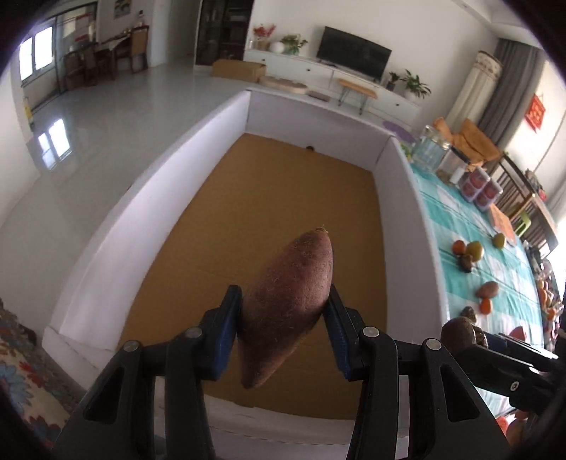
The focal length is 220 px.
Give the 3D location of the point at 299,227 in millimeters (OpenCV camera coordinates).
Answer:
(26, -9, 287)

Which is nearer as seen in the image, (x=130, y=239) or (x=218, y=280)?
(x=130, y=239)

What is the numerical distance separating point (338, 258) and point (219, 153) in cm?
23.6

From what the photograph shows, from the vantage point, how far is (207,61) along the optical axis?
2.259 m

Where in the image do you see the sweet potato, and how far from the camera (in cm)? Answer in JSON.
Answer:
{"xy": [287, 306], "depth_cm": 8.4}

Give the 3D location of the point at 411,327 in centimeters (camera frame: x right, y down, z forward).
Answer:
(14.0, 9.9, 18.7)

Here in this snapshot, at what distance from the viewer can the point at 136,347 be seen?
0.199 feet

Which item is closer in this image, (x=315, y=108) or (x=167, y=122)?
(x=315, y=108)

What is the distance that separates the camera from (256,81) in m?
2.157

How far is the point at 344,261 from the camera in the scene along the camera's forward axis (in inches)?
10.63

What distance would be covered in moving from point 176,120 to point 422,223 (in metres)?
1.901

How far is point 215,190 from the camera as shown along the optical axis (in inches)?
11.62

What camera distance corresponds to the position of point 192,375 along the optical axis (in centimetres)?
5.3

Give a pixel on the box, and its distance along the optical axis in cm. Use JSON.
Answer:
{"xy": [396, 184], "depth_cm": 31.0}

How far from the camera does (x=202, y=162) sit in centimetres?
26.6

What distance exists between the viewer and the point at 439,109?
6.451 ft

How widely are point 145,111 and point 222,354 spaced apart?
2.313 meters

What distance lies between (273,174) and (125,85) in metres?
3.458

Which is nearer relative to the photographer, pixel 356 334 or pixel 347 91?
pixel 356 334
